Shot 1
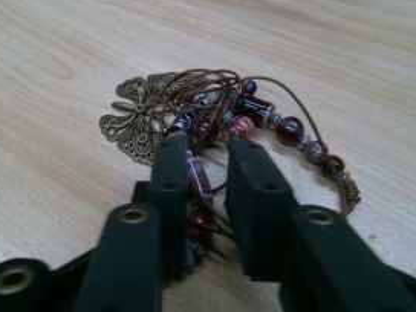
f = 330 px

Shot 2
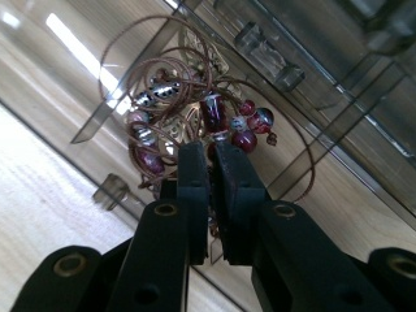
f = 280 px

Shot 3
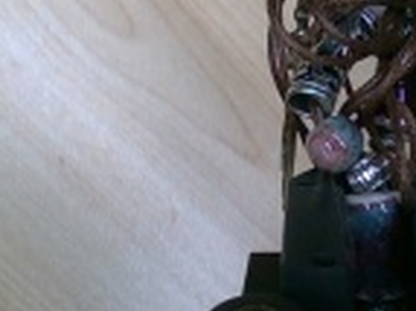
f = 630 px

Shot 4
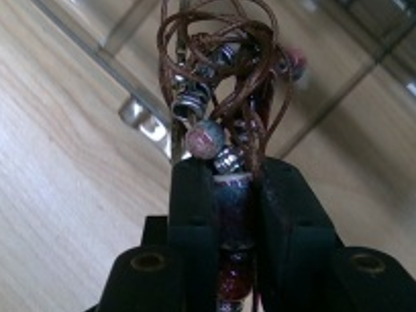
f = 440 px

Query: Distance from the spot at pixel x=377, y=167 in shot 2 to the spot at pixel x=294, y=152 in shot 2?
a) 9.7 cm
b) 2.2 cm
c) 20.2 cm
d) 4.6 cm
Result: d) 4.6 cm
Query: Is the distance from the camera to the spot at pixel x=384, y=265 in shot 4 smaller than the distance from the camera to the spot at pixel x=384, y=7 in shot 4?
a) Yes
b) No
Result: a) Yes
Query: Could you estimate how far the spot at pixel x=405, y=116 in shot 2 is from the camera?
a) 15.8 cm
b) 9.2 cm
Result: a) 15.8 cm
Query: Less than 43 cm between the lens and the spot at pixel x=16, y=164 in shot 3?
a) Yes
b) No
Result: a) Yes
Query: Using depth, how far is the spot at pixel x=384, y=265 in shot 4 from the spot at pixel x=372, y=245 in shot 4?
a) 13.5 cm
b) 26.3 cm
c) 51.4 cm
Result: a) 13.5 cm
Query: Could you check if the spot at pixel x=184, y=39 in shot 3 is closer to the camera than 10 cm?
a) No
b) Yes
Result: a) No
